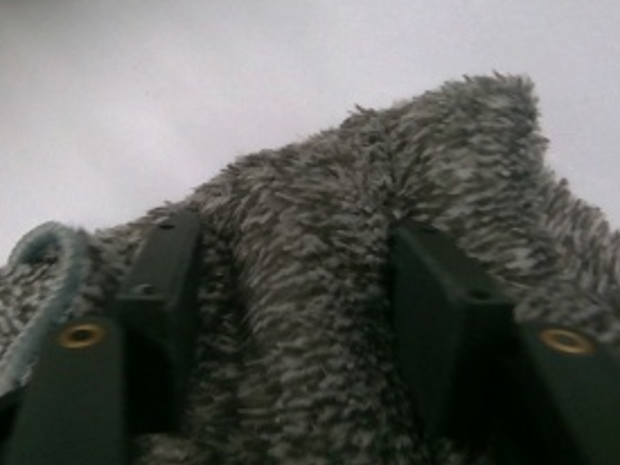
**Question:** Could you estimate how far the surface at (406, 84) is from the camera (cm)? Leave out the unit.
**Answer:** 14.3

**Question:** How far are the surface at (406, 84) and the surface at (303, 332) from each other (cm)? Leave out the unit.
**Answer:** 9.3

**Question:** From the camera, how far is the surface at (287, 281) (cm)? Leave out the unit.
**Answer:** 8.0

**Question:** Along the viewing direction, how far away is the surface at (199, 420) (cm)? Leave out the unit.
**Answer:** 7.5

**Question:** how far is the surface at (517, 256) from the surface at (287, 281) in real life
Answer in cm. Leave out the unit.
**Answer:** 3.7

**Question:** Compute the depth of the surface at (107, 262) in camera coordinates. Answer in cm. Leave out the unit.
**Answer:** 8.8

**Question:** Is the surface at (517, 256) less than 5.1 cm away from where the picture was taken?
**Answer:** nope

